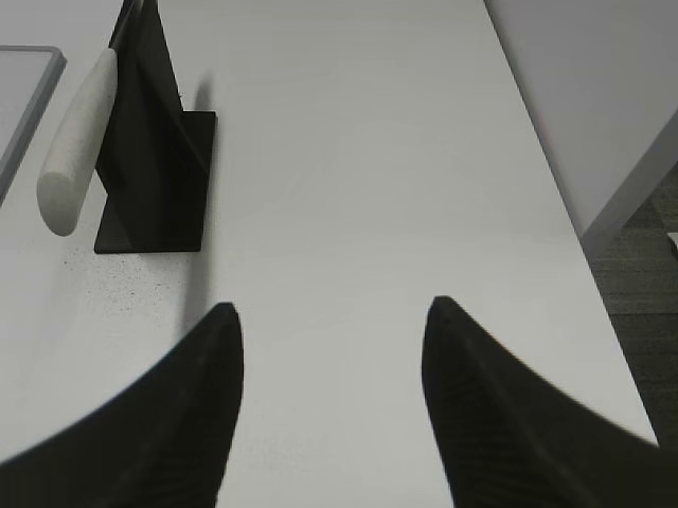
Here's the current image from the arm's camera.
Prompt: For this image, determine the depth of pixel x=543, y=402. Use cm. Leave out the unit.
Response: 7.8

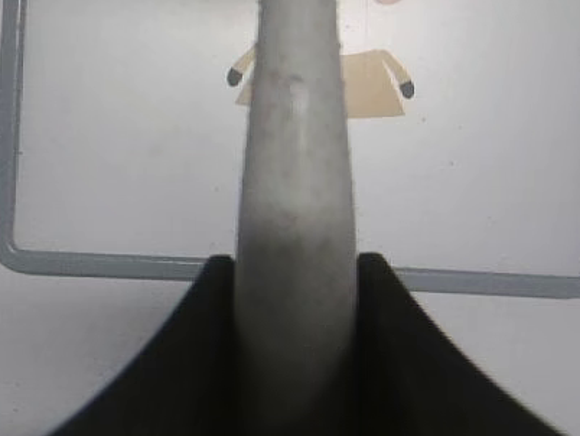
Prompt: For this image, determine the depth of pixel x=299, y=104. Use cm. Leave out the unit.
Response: 10.4

